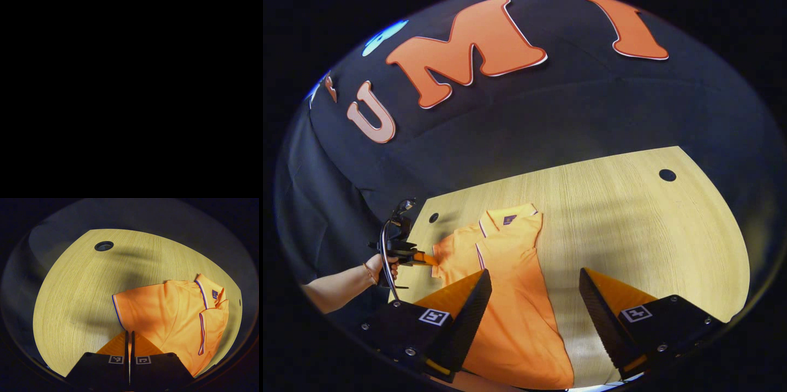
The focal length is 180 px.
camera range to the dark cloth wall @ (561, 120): 42.0 cm
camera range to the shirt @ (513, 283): 33.6 cm
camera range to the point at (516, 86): 34.0 cm
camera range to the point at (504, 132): 47.2 cm
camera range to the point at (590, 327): 20.5 cm
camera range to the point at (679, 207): 29.5 cm
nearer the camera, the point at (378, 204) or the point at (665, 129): The point at (665, 129)
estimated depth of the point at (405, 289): 40.6 cm
